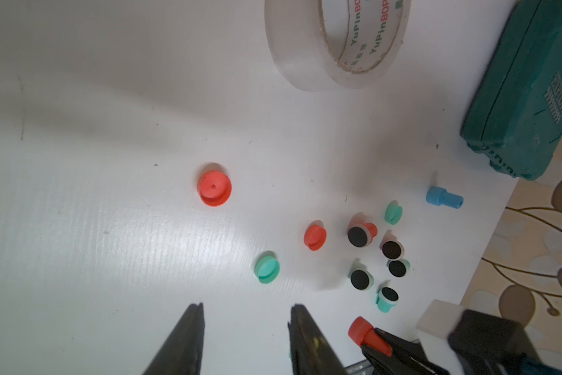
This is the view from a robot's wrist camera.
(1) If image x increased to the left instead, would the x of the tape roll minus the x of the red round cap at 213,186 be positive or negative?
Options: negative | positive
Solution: negative
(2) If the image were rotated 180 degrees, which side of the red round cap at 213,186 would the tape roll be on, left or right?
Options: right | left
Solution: left
